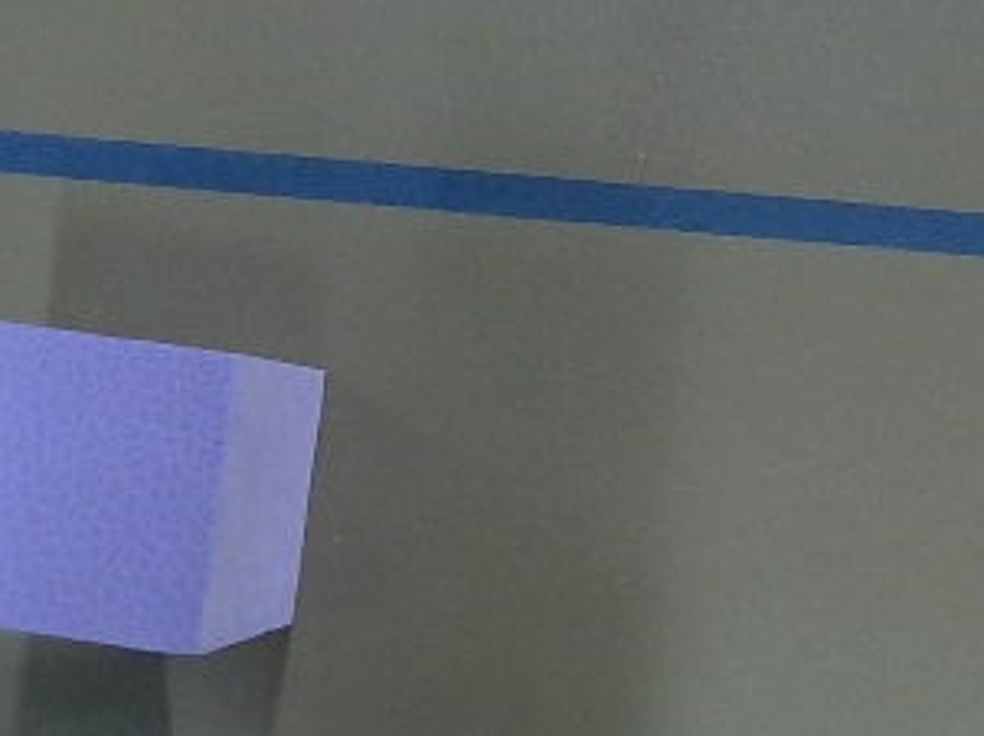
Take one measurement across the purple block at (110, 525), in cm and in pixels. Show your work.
Physical size ≈ 5.9 cm
Edges: (94, 639), (137, 341)
Size in pixels = √((137 - 94)² + (639 - 341)²) = 301 px
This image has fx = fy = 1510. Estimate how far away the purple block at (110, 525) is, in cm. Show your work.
Distance = focal length × physical size / size in pixels = 1510 × 5.9 / 301 = 29.6 cm
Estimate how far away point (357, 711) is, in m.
0.358
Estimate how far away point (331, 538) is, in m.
0.357
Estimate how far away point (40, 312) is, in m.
0.360
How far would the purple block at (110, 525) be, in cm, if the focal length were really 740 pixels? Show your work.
Distance = focal length × physical size / size in pixels = 740 × 5.9 / 301 = 14.5 cm
